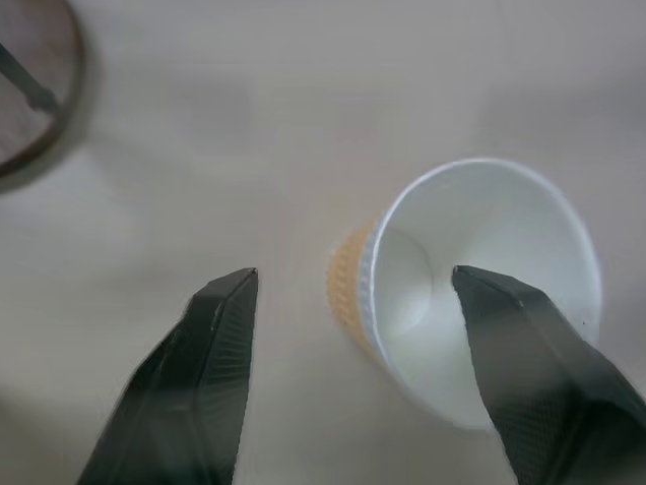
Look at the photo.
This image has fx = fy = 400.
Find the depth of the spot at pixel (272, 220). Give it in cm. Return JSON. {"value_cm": 18.7}
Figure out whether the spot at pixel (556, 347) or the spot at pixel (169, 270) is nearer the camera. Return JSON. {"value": "spot at pixel (556, 347)"}
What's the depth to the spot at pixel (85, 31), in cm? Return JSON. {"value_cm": 16.9}
